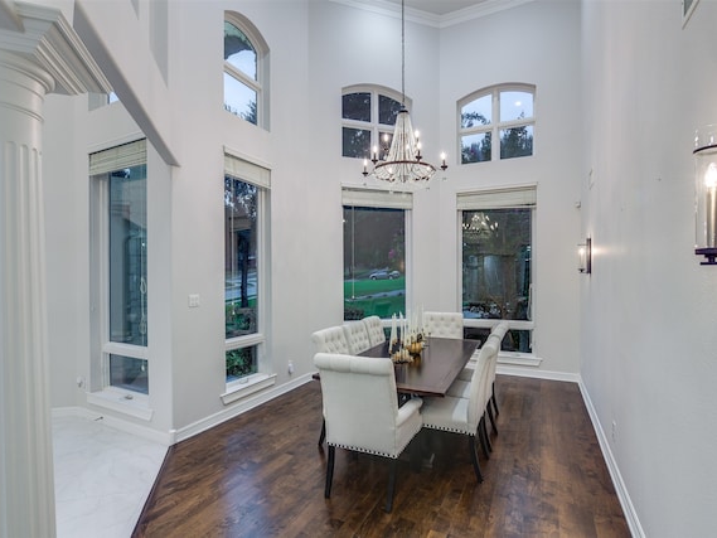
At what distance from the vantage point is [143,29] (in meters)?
2.69

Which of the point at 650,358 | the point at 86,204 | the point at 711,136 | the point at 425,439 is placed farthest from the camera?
the point at 86,204

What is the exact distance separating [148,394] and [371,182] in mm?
4002

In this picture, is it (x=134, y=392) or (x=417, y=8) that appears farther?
(x=417, y=8)

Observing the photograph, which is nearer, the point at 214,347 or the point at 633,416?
the point at 633,416

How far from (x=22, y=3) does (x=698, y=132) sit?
203cm

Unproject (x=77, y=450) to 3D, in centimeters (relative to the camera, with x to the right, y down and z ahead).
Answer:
(-250, 162, 357)

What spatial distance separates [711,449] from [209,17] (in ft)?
15.8

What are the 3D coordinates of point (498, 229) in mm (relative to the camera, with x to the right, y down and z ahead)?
(2172, -607, 6015)

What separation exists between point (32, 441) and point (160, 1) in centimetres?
355

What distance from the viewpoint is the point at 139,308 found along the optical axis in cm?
405

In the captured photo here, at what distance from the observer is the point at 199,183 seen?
3.87 meters

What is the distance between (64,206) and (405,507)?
4.44 meters

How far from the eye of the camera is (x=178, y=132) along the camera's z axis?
139 inches

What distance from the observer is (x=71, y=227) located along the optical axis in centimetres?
430

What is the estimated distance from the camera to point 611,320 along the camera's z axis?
122 inches

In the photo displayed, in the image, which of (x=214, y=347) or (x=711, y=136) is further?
(x=214, y=347)

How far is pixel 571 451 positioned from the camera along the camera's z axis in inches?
131

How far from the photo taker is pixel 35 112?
51.5 inches

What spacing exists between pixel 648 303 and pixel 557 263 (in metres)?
3.64

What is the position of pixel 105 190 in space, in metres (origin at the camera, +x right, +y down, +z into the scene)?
(-2.72, -0.84, 4.30)

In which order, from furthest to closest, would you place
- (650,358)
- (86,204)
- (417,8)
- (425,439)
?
(417,8) > (86,204) > (425,439) > (650,358)

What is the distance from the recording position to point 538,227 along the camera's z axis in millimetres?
5600
